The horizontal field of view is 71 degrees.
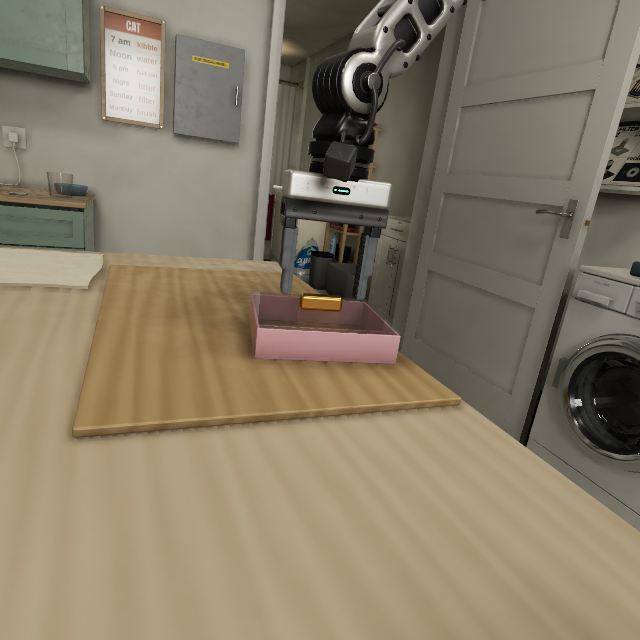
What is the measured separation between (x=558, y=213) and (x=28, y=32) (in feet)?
6.795

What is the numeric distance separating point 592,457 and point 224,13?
2379 mm

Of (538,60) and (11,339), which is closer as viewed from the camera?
(11,339)

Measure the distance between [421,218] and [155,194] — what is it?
152.1 cm

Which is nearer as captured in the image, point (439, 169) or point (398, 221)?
point (439, 169)

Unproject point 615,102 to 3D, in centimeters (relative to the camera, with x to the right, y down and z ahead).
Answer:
(106.1, -78.1, 162.0)

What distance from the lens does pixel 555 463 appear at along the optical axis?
1775 mm

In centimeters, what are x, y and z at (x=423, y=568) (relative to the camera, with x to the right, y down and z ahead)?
(5.5, 13.2, 24.0)

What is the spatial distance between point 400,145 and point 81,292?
3.708 meters

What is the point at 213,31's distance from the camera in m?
2.033

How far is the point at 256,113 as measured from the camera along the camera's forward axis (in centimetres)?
220.7

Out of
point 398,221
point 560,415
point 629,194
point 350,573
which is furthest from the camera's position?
point 398,221

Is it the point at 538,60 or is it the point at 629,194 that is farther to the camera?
the point at 629,194

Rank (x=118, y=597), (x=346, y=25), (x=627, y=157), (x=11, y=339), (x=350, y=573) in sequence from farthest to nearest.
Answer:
(x=346, y=25)
(x=627, y=157)
(x=11, y=339)
(x=350, y=573)
(x=118, y=597)

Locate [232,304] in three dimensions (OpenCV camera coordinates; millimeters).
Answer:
(-123, -22, 634)

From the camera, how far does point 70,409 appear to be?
0.343 m

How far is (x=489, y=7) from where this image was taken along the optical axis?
85.76 inches

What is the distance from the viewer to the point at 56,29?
1638 mm

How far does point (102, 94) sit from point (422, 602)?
7.458 feet

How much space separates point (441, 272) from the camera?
2.494 m

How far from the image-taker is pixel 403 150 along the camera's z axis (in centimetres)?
383.4

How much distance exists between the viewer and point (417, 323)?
2.703 m

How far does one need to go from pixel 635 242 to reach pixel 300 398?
2.253m
